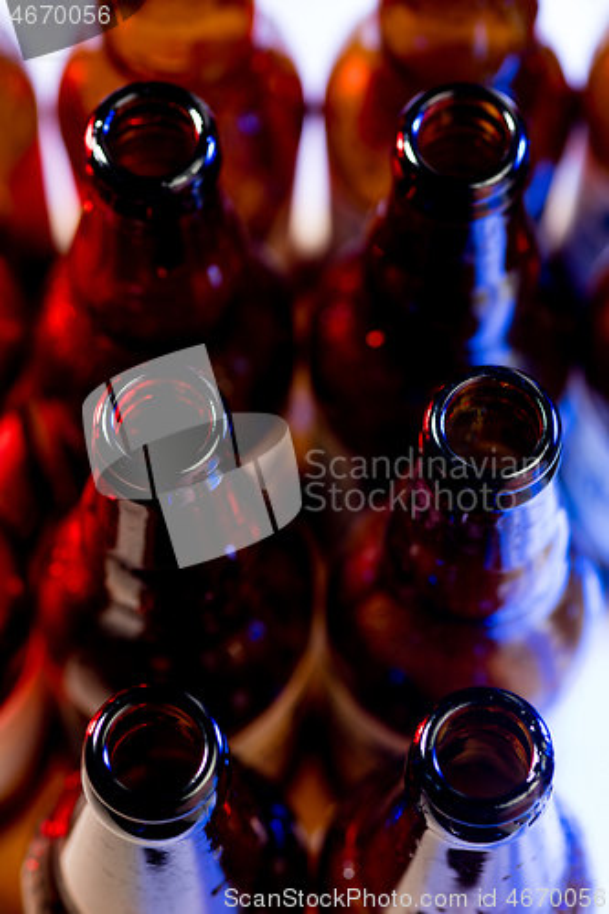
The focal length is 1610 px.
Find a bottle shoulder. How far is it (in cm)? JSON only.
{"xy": [438, 638], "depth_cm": 34.4}
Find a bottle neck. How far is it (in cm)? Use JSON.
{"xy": [458, 220], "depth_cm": 32.2}
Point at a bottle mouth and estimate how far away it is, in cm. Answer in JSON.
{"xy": [483, 765], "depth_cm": 29.8}
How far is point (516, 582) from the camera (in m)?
0.322
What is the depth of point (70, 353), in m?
0.370
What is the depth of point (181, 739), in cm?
29.2
